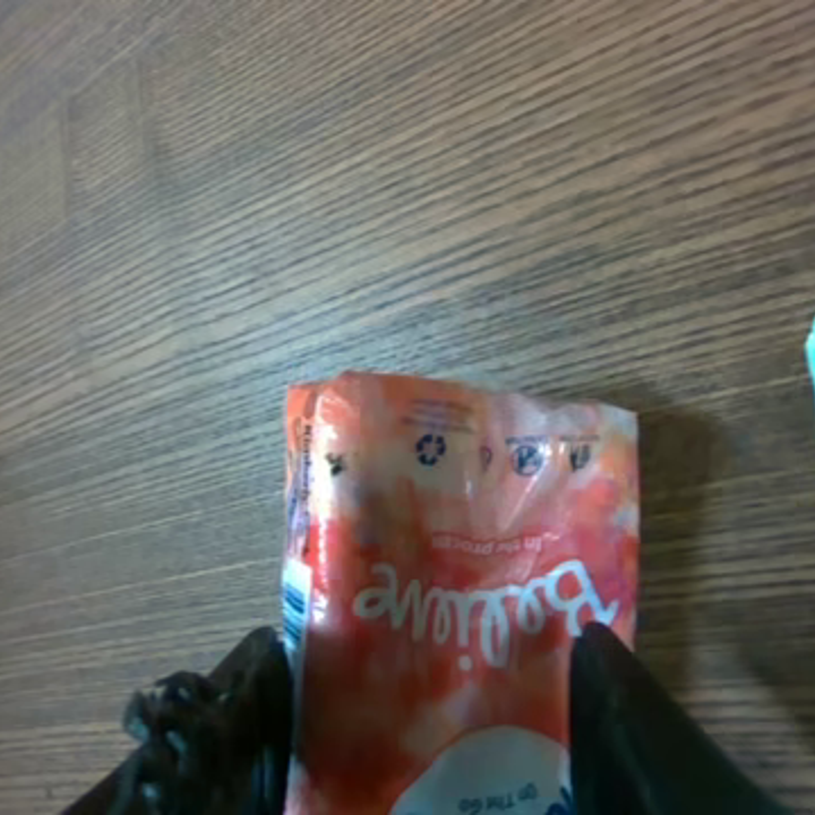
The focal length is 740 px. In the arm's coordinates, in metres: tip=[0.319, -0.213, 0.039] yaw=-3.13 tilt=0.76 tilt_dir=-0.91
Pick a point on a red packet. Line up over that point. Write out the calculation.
Red packet: at (465, 487)
Going straight down, the gripper lands at: (426, 668)
Error right in the picture: about 0.002 m
Error up in the picture: about 0.024 m
Picture right, in the arm's axes = (cos(yaw), sin(yaw)) = (cos(-3.13), sin(-3.13)) = (-1.000, -0.012)
Picture up, in the arm's axes = (-sin(yaw), cos(yaw)) = (0.012, -1.000)
Move = error right * picture right + error up * picture up = 0.002 * (-1.000, -0.012) + 0.024 * (0.012, -1.000) = (-0.002, -0.024) m
New position = tip + move = (0.319, -0.213) + (-0.002, -0.024) = (0.317, -0.237) m
Distance to move = sqrt((-0.002)^2 + (-0.024)^2) = 0.024 m
Lined up before moving (within 0.02 m)? 0.024 >= 0.02, so no
